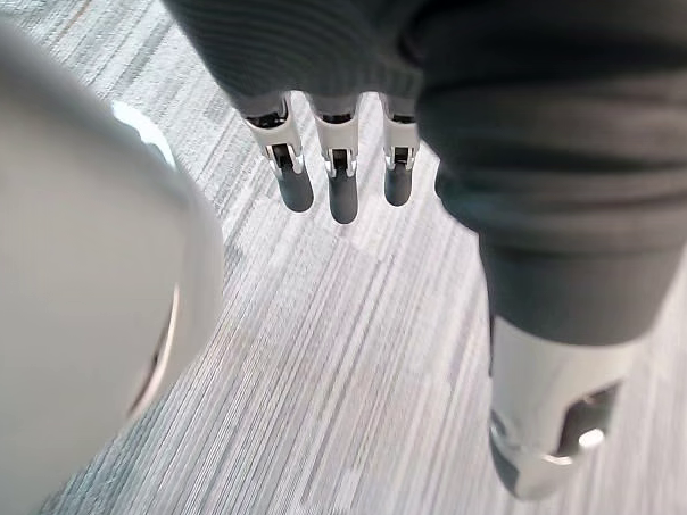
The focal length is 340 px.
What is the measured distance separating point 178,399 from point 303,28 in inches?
22.38

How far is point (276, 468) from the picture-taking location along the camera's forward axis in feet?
1.871

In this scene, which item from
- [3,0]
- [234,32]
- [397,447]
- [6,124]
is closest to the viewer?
[234,32]

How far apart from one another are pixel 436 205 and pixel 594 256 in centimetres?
77.5

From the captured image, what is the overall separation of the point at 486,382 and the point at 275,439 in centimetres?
51.5

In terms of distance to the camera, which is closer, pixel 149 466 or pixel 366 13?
pixel 366 13

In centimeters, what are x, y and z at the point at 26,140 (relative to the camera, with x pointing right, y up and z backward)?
(-13.1, 4.8, -14.9)

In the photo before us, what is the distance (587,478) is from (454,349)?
2.195 ft

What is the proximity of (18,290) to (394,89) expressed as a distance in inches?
7.03

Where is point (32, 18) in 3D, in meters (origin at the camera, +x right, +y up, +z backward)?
(-0.412, 0.316, -0.471)

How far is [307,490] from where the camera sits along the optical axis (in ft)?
1.933

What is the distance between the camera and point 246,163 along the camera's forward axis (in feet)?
1.926

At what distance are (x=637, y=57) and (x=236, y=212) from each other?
581 mm

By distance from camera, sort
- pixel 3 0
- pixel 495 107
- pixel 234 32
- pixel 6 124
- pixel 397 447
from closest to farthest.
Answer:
pixel 495 107 → pixel 234 32 → pixel 6 124 → pixel 3 0 → pixel 397 447

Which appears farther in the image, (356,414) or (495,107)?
(356,414)

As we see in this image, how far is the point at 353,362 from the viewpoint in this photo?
0.650 meters

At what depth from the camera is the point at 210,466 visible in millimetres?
527

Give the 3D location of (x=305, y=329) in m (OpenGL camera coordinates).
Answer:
(-0.067, -0.128, -0.613)

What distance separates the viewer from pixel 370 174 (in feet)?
2.298

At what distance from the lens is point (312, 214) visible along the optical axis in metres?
0.636

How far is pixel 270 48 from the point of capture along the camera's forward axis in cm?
7.1

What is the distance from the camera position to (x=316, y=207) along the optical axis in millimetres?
641

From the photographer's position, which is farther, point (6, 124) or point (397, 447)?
point (397, 447)
